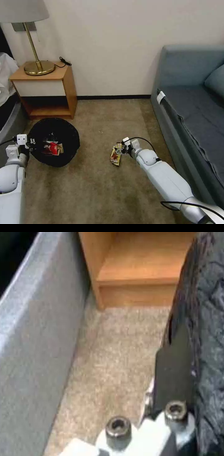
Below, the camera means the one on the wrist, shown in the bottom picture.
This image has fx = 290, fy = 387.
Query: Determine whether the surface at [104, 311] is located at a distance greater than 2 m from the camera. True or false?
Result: False
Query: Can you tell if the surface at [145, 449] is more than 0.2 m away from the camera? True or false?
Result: False
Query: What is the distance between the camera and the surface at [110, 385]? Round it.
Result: Approximately 0.60 m
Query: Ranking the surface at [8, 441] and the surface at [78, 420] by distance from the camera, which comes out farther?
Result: The surface at [78, 420]
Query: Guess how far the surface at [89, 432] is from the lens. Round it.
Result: Approximately 0.54 m
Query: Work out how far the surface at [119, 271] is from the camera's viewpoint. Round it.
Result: Approximately 0.71 m
